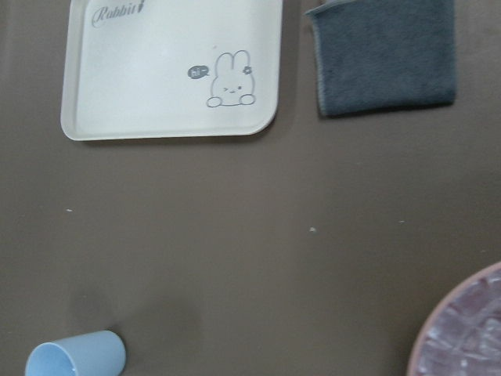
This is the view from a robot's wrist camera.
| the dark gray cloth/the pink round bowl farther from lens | the dark gray cloth |
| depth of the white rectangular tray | 466 mm |
